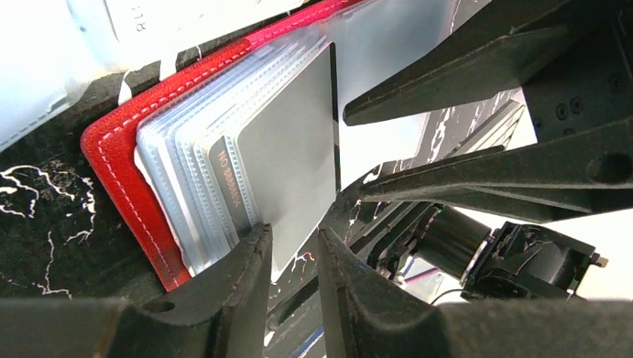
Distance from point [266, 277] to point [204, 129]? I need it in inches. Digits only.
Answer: 2.2
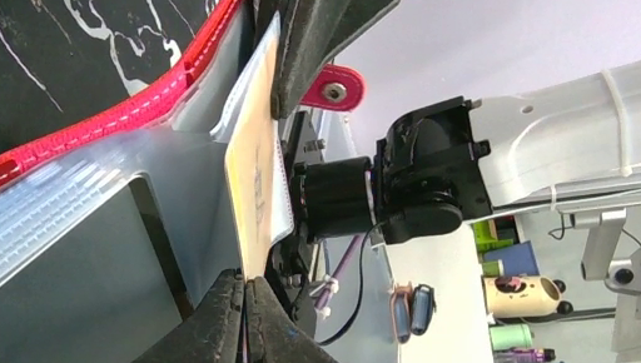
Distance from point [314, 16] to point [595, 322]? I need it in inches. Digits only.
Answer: 120.6
